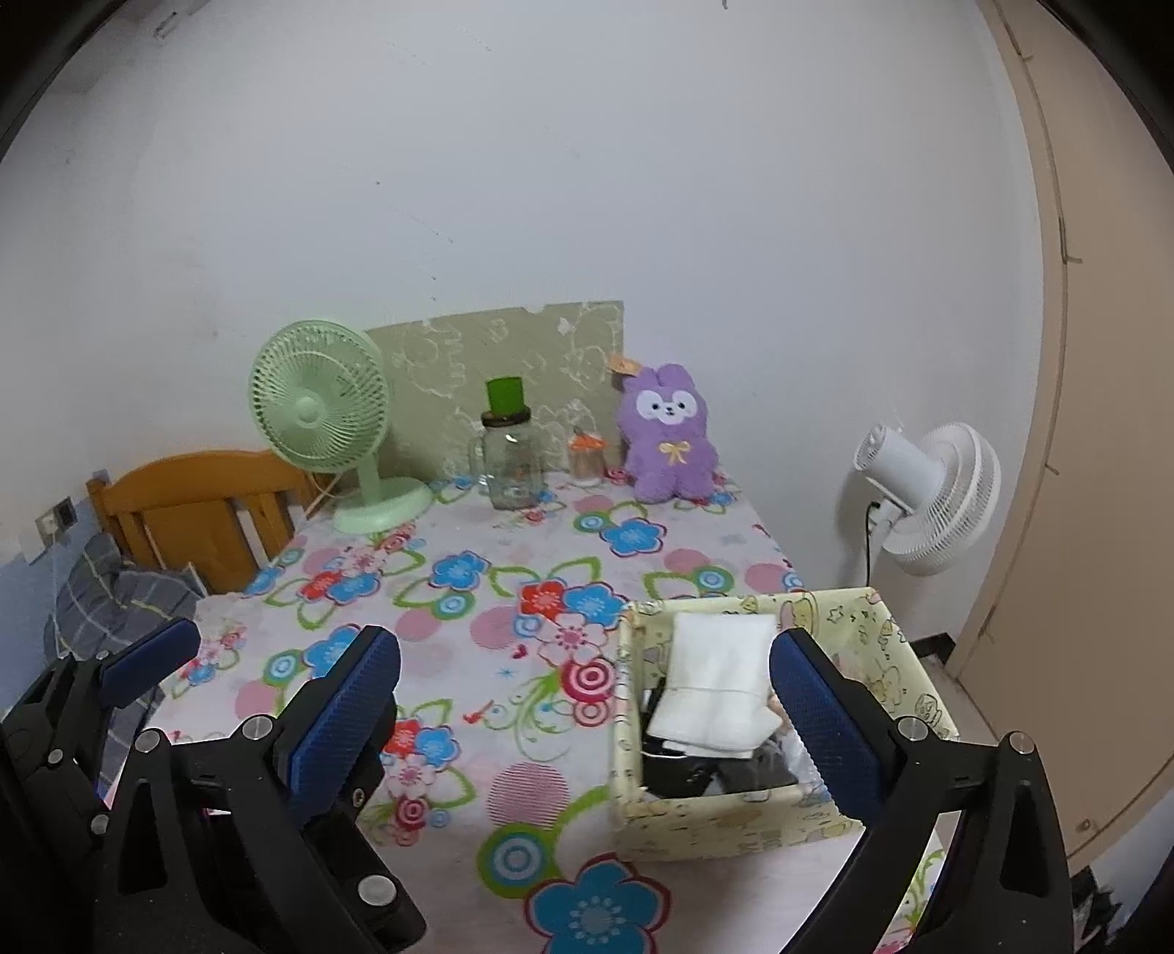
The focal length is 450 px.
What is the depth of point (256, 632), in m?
0.42
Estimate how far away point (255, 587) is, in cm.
50.4
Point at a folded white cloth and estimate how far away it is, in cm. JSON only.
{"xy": [715, 679], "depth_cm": 24.4}
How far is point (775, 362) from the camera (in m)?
0.71
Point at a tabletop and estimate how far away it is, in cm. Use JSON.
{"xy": [469, 587], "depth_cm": 49.7}
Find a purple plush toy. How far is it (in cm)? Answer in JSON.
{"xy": [668, 437], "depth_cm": 63.9}
